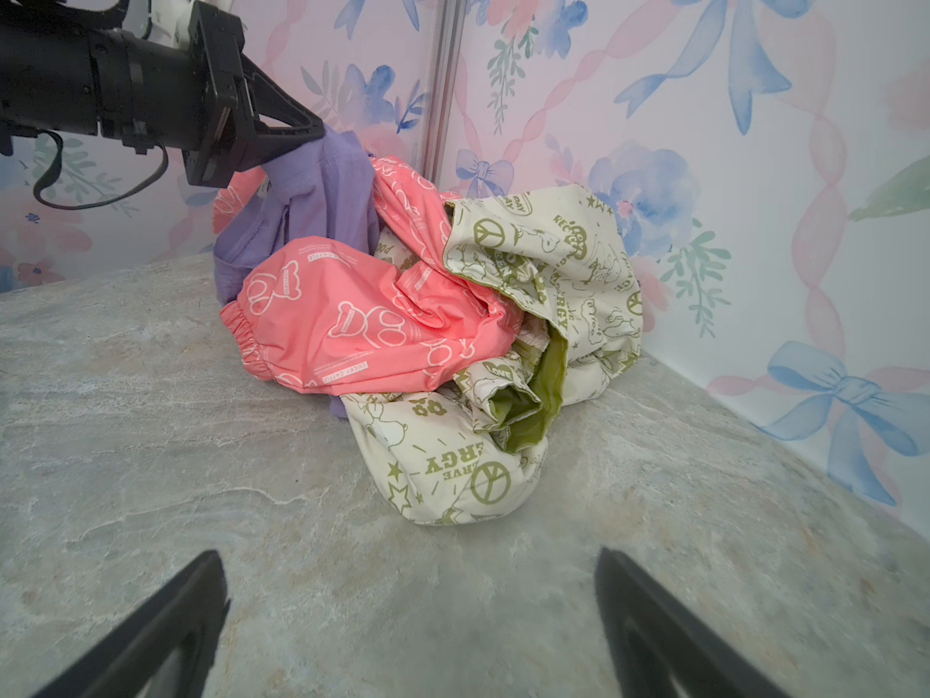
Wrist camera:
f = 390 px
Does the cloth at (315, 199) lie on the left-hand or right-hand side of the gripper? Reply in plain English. Left!
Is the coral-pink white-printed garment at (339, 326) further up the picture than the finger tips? Yes.
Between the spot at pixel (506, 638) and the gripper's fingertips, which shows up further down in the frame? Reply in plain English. The spot at pixel (506, 638) is further down in the frame.
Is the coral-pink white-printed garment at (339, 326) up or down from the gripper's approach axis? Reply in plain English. Move down.
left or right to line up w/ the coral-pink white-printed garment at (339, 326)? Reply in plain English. Left, no doubt.
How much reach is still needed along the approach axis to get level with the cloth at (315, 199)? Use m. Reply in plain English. Something like 0.295 m.
